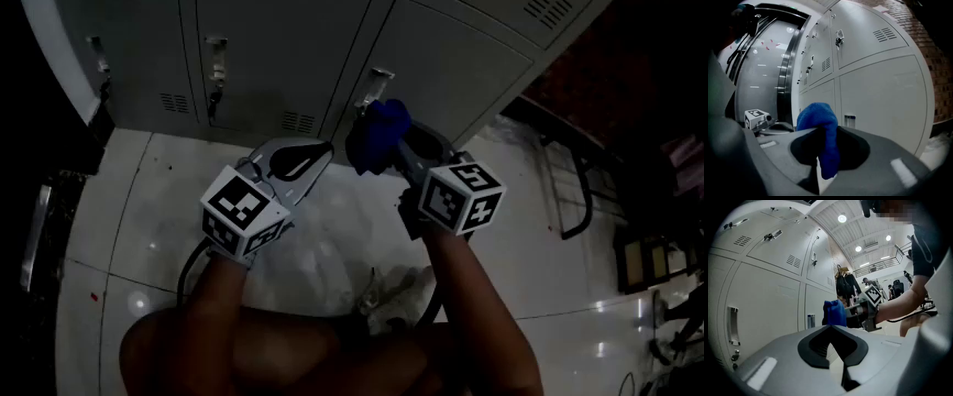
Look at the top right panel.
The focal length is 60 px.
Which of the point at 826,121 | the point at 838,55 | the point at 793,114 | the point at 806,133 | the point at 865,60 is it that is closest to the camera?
the point at 806,133

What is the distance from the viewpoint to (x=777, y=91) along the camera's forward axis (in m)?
0.564

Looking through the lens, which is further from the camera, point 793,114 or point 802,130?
point 793,114

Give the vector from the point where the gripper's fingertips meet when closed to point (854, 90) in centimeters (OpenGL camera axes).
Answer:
(8.1, 7.6, -7.1)

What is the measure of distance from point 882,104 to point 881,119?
4.1cm

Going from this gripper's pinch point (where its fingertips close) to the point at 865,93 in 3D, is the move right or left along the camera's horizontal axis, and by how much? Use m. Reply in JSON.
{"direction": "right", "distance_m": 0.106}

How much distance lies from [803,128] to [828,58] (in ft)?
1.056

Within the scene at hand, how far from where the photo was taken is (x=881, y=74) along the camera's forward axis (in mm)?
119

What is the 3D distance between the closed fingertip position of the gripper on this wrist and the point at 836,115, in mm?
125

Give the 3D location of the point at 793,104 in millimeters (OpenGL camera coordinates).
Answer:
(-446, -81, -618)

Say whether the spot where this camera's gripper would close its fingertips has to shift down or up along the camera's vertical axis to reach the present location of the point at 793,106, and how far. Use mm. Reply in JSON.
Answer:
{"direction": "down", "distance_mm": 55}

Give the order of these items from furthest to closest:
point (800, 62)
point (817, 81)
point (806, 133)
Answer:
1. point (800, 62)
2. point (817, 81)
3. point (806, 133)

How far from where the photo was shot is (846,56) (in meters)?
0.196

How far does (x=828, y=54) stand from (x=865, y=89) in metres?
0.272

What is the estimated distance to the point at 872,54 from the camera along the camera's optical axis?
12.9 cm

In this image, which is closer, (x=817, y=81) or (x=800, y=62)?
(x=817, y=81)

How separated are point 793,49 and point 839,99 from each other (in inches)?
41.20

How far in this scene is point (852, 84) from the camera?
0.595 feet

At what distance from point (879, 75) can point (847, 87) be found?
104 mm

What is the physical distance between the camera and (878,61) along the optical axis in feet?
0.393

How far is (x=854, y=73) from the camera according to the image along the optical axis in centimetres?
17.7

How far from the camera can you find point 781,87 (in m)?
0.588

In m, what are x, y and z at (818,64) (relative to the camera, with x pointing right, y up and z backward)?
(-0.082, 0.211, -0.344)

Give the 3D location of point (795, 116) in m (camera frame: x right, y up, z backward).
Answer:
(-0.427, -0.233, -0.613)

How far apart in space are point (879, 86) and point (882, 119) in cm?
8.6

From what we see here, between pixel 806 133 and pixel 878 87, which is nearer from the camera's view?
pixel 806 133

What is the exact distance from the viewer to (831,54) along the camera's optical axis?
258 mm
